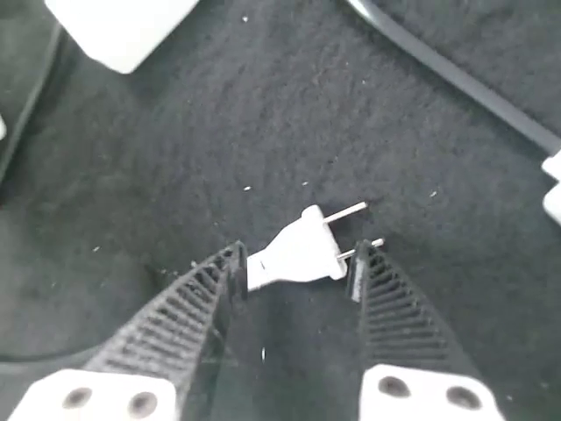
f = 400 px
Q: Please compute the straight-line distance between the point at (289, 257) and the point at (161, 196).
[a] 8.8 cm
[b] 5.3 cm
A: b
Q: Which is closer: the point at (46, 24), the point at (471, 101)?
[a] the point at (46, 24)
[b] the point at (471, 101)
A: b
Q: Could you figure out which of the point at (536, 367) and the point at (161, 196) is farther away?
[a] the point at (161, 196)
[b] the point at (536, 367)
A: a
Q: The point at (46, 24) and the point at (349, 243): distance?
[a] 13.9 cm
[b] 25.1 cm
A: a
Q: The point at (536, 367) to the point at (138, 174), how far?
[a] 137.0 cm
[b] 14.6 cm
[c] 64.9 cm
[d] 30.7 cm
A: b
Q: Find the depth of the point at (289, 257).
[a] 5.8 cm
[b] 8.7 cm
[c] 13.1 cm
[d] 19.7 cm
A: c
